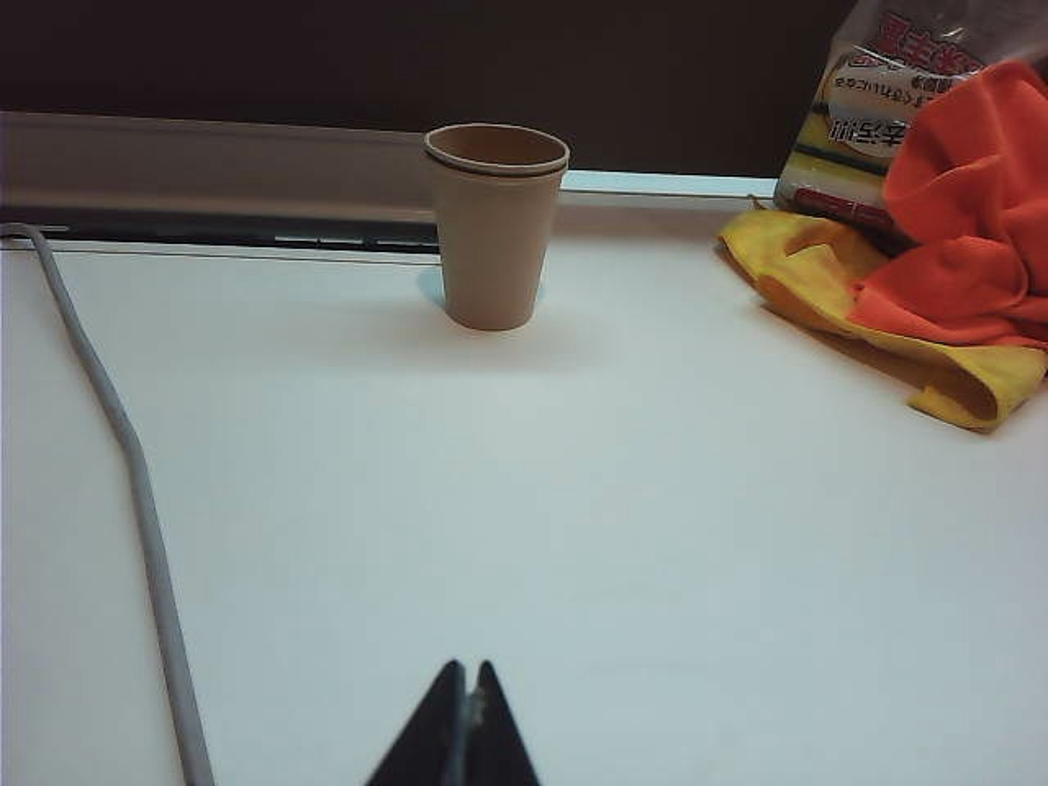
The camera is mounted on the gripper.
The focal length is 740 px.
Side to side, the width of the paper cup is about 6cm.
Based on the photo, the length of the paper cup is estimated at 12cm.
